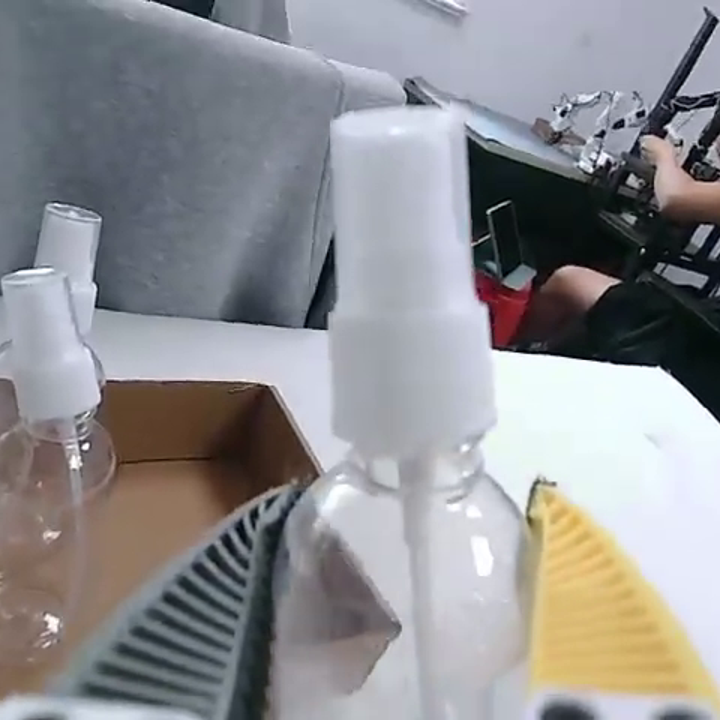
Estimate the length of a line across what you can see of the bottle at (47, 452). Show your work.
Real size ≈ 13.7 cm
Opposite edges: (20, 661), (69, 292)
Size in pixels = sqrt((69 - 20)^2 + (661 - 292)^2) = 372 px
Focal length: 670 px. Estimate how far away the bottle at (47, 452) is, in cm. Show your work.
Depth = focal length * real size / size in pixels = 670 * 13.7 / 372 = 24.7 cm
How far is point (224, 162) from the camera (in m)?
0.42
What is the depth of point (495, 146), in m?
1.71
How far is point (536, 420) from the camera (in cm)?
52.5
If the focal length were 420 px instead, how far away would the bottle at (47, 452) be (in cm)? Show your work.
Depth = focal length * real size / size in pixels = 420 * 13.7 / 372 = 15.5 cm
